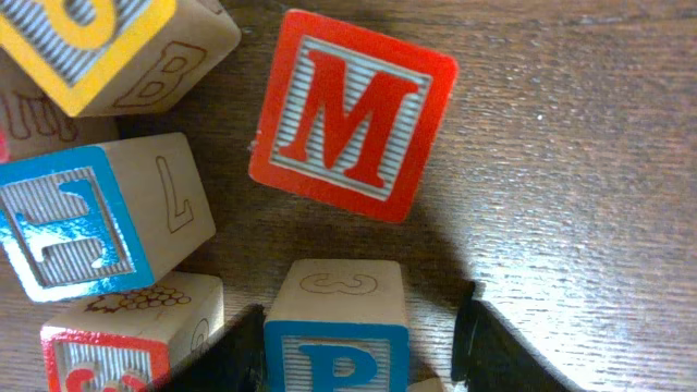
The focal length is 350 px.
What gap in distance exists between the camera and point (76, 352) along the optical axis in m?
0.080

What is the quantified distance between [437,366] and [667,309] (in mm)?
67

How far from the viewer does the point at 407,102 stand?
6.1 centimetres

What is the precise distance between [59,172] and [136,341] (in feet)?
0.128

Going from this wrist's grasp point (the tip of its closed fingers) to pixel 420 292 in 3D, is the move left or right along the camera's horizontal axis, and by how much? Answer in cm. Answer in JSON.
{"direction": "right", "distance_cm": 2.2}

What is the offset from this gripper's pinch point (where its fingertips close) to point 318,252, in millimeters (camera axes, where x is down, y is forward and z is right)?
(-18, 9, -8)

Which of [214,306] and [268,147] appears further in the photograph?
[214,306]

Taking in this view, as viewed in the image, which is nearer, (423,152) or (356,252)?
(423,152)

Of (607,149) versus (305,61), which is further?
(607,149)

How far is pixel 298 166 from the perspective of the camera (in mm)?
65

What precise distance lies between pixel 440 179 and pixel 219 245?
6.7 centimetres

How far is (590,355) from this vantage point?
10.6 cm

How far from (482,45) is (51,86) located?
9.2cm

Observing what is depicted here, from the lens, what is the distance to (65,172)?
0.223 feet

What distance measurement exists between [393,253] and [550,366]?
49mm

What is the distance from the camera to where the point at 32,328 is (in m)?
0.117

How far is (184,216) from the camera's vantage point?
8.8 centimetres

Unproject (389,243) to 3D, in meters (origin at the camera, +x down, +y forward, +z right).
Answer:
(0.014, 0.101, 0.013)

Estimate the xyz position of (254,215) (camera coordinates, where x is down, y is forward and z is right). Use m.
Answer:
(0.006, 0.102, -0.026)

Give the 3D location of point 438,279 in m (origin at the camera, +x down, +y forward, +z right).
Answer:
(0.025, 0.103, 0.027)

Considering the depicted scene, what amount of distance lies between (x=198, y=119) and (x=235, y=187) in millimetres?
21

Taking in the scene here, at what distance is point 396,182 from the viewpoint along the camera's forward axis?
0.064m

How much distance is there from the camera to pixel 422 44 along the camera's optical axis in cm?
8.8

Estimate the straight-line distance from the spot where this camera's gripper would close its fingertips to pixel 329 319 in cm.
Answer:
2.3
